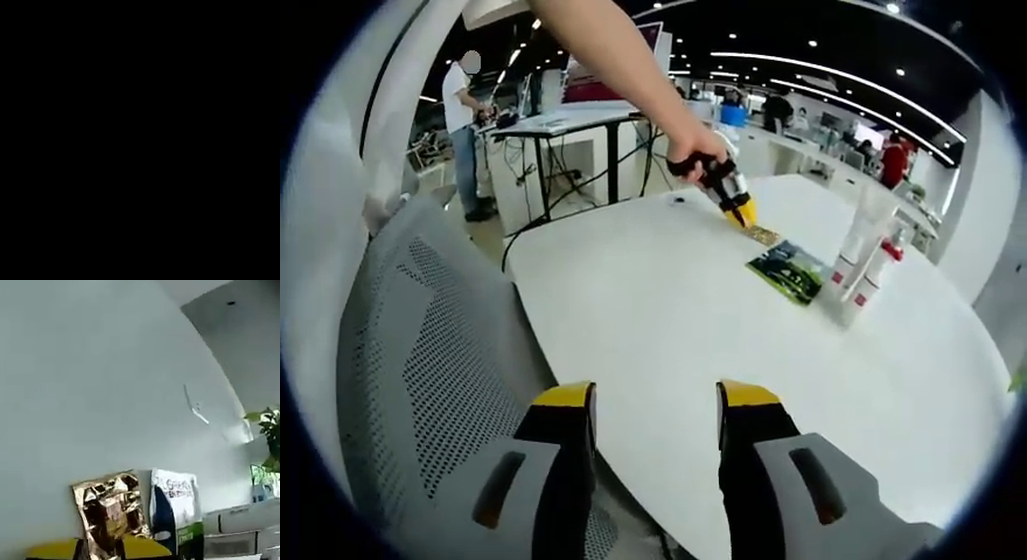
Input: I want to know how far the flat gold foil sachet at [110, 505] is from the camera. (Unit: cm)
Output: 13.4 cm
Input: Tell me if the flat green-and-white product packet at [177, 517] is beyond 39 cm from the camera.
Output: no
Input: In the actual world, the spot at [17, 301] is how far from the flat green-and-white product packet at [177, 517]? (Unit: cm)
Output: 25.0 cm
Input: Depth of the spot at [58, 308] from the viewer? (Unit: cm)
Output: 16.7 cm
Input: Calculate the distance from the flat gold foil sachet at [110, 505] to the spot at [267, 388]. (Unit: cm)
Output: 266.3 cm
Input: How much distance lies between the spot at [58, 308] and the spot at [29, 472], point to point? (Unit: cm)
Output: 15.3 cm
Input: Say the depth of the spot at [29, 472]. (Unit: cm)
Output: 9.7 cm
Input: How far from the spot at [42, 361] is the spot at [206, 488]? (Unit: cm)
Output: 28.2 cm
